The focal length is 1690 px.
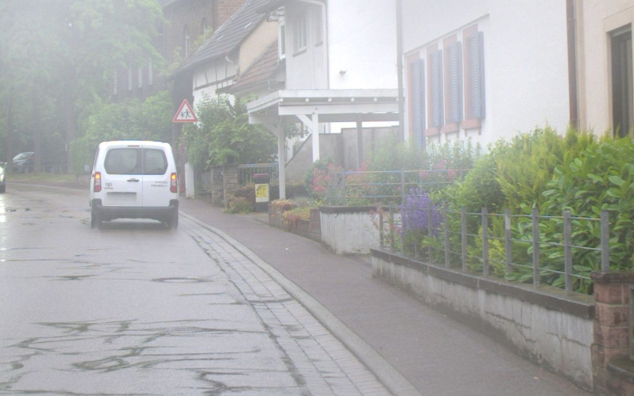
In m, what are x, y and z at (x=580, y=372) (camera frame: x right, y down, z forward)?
(1.62, 1.06, 10.42)

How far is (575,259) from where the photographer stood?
11.9 meters

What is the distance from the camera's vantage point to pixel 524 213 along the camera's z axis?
45.5 ft

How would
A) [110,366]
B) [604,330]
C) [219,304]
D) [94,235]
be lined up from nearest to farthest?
[604,330] → [110,366] → [219,304] → [94,235]

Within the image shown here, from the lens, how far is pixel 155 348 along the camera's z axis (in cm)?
1342

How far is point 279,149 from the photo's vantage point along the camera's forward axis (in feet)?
151

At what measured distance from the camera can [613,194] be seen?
11.9 m

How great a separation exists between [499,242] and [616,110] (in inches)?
216

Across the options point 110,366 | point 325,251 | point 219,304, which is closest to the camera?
point 110,366

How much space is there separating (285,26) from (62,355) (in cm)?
4658

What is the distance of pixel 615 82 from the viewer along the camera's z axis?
19122 millimetres

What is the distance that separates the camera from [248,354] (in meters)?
13.3

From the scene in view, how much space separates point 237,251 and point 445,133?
6.10 metres

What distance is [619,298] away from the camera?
9.56 metres

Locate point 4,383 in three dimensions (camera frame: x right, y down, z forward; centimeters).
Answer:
(-213, 126, 1147)

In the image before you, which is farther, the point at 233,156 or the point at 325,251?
the point at 233,156

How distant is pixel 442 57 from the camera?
105 feet

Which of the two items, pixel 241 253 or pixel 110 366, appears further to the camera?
pixel 241 253

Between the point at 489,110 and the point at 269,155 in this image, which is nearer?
the point at 489,110

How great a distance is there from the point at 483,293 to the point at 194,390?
10.9 feet

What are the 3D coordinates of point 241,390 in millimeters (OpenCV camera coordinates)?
(-504, 1272, 11237)

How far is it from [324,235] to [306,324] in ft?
43.3

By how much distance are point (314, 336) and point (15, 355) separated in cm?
321
